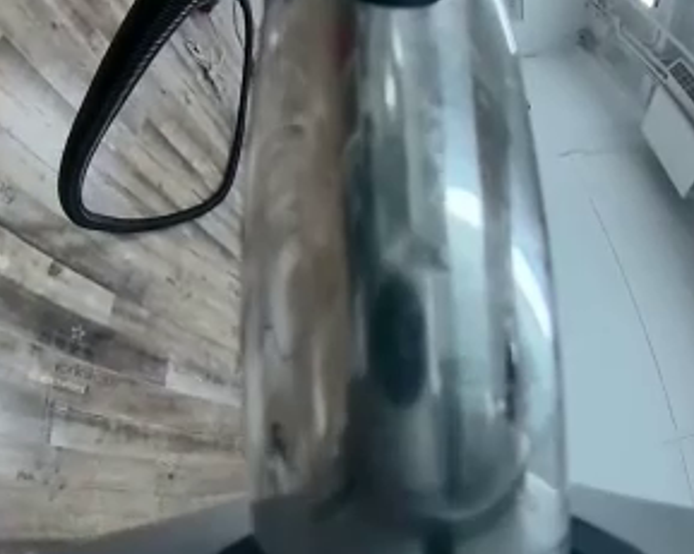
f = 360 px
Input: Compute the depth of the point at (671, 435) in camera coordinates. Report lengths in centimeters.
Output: About 166.5 cm.
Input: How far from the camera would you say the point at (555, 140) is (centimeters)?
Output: It's roughly 300.3 cm from the lens.
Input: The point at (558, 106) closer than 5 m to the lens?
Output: yes
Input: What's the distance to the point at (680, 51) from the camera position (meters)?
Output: Close to 1.889 m.
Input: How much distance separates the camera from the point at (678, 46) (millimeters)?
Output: The depth is 1842 mm.
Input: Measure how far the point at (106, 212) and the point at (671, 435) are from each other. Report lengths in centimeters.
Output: 305.4 cm
